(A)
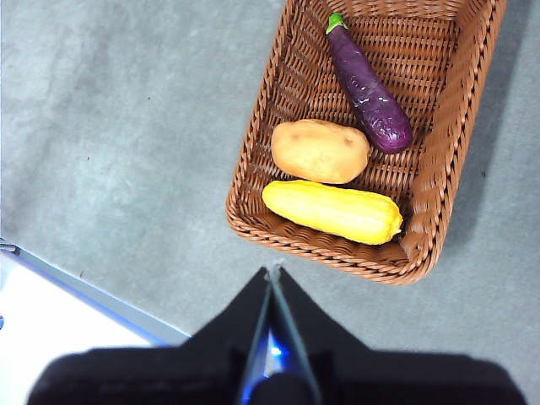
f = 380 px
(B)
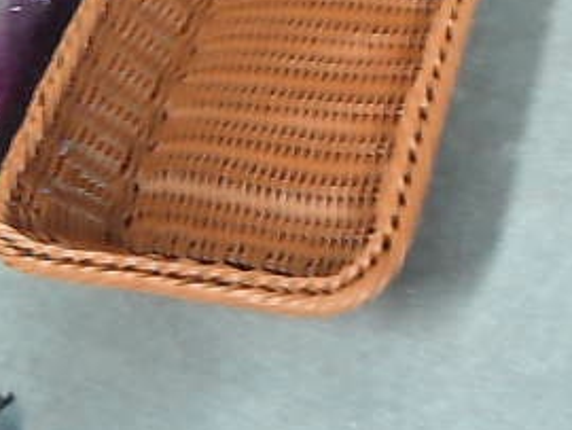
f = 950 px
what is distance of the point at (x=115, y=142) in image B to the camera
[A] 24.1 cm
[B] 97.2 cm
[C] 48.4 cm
C
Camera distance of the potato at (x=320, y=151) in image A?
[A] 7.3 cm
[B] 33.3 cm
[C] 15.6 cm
B
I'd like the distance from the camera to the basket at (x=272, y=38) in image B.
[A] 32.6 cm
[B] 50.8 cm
B
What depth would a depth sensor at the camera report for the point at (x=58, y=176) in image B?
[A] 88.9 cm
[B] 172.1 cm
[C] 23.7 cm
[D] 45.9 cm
D
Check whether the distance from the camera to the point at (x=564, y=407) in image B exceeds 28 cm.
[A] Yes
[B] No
A
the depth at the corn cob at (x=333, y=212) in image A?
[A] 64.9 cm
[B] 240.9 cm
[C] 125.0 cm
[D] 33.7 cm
D
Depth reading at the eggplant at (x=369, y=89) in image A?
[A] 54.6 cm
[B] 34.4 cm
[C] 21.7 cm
B
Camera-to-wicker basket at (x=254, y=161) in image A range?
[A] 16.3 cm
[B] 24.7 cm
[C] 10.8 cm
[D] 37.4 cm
D
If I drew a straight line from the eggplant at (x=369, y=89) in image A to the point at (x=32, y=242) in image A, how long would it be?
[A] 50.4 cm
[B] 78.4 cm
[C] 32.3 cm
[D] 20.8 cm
A
